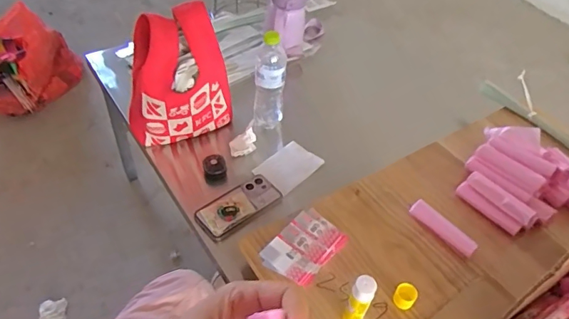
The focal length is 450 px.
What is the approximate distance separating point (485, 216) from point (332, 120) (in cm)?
59.7

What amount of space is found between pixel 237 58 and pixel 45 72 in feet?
3.542

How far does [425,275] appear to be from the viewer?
734 mm

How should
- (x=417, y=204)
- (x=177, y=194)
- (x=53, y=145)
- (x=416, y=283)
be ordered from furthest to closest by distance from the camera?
(x=53, y=145) > (x=177, y=194) > (x=417, y=204) > (x=416, y=283)

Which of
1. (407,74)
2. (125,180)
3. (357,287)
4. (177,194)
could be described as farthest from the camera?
(125,180)

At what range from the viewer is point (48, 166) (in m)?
1.580

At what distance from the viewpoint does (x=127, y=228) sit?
139.4 centimetres

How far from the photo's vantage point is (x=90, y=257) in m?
1.361

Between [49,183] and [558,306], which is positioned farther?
[49,183]

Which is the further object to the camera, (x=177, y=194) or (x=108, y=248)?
(x=108, y=248)

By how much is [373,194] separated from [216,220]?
11.60 inches

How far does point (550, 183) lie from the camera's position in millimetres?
818

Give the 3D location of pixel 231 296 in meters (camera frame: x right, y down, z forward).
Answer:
(-0.034, 0.088, 0.291)

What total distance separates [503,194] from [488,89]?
0.376m

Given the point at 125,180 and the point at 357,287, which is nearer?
the point at 357,287

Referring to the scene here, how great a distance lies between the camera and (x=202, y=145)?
3.311ft

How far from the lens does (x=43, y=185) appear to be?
4.922 feet

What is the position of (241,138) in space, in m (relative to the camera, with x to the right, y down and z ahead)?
(-0.092, -0.045, 0.965)

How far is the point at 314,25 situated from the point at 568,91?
4.410 feet

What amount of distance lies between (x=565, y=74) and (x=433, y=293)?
178.7 cm

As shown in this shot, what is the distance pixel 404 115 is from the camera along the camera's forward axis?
136.5 cm

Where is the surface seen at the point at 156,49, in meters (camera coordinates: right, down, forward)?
(-0.245, -0.211, 0.865)

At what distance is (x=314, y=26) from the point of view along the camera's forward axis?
1.345 meters
